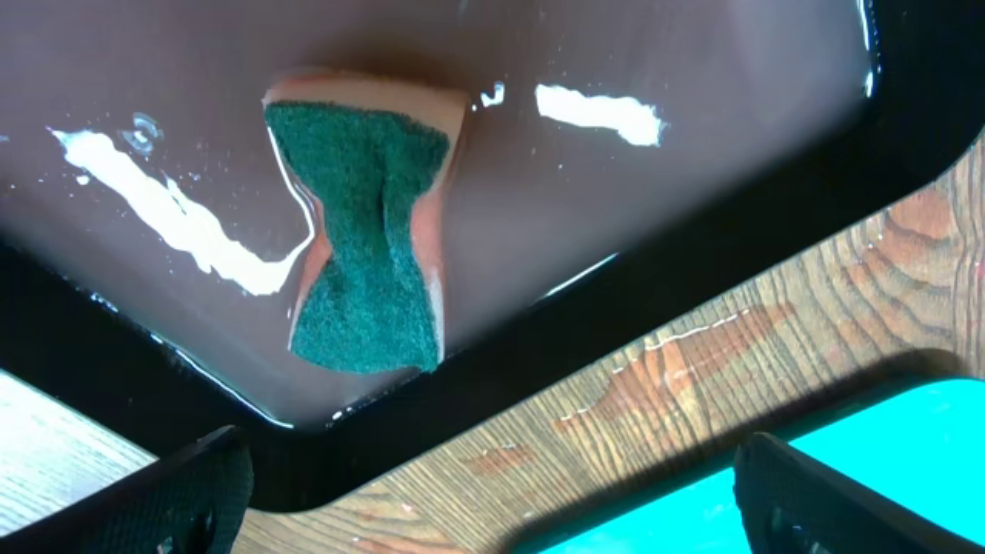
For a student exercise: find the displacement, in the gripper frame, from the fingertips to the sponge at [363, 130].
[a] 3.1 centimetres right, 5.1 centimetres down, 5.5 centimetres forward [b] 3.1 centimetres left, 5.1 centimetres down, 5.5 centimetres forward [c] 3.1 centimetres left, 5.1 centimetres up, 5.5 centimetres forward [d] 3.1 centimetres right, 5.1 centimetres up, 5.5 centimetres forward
[c]
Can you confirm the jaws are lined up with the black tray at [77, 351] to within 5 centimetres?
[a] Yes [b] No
[b]
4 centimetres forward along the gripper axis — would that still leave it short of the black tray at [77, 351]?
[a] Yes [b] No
[a]
